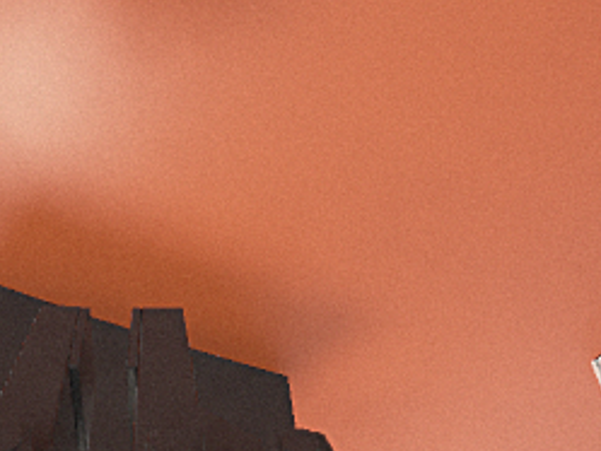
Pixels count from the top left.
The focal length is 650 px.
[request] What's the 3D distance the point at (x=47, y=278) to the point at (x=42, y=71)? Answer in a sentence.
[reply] distance from the point at (x=47, y=278) to the point at (x=42, y=71) is roughly 6.9 centimeters
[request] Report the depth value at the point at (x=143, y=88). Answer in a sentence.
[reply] Relative to the camera, the point at (x=143, y=88) sits at a depth of 12.7 centimeters.
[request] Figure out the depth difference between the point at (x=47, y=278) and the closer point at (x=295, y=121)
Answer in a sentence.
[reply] Depth-wise, the point at (x=47, y=278) exceeds the point at (x=295, y=121) by 2.6 centimeters.
